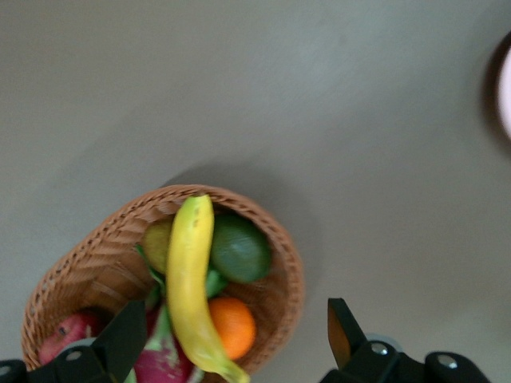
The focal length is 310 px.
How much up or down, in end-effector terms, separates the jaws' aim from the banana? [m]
0.096 down
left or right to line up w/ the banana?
left
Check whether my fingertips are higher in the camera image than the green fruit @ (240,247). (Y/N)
N
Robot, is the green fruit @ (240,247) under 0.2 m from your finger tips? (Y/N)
Y
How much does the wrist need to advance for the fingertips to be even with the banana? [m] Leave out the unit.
0.132
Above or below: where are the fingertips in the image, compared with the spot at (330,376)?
above
